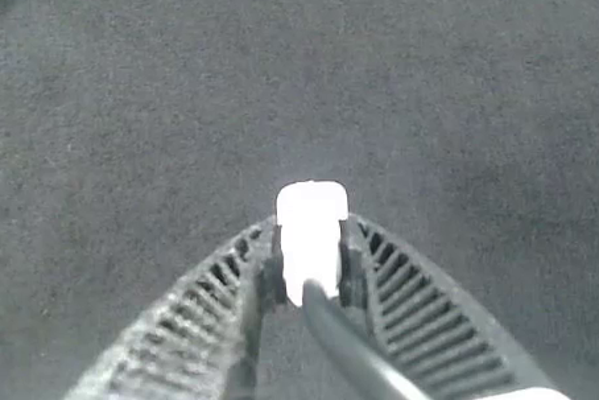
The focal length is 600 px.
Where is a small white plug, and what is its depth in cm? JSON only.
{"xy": [313, 217], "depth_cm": 12.9}
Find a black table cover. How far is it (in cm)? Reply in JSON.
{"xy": [488, 25], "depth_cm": 27.0}
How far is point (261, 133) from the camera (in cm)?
24.9
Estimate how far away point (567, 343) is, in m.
0.22
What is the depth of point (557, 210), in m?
0.24
